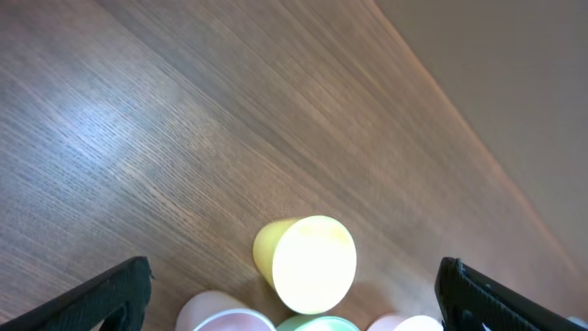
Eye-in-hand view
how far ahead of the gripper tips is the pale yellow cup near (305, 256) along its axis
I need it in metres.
0.115 m
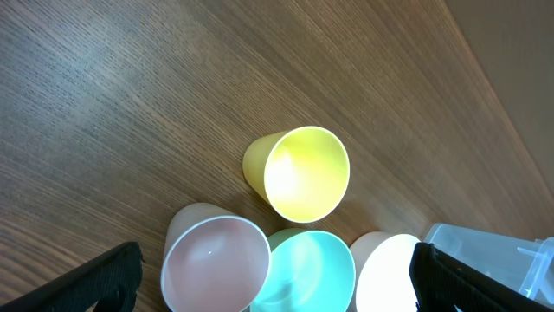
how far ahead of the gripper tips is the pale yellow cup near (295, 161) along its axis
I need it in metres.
0.186 m
